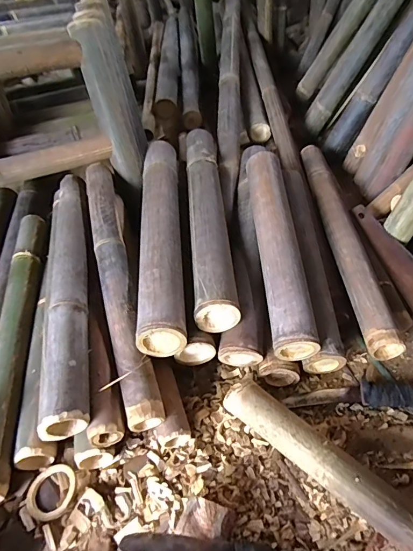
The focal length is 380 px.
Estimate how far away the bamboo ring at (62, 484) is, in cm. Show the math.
Edges: (51, 466), (51, 521)
Real size ≈ 8.9 cm
Size in the image = 521 − 466 = 55 px
Distance = focal length × real size / size in the image = 380 × 8.9 / 55 = 61.5 cm
